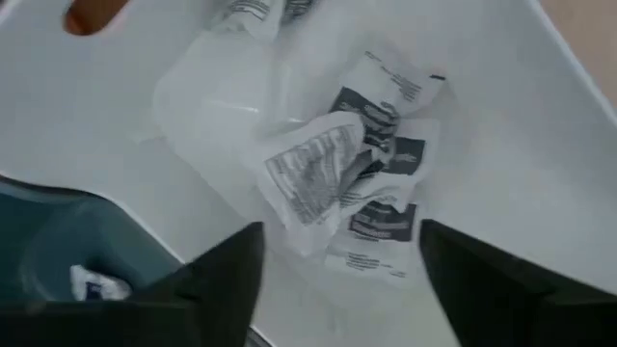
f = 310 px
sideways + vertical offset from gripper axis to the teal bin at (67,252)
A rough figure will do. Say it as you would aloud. Left: one hundred sixty millimetres, down: fifty-three millimetres.
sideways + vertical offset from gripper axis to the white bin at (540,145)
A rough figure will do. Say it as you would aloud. Right: one hundred two millimetres, up: eighteen millimetres.
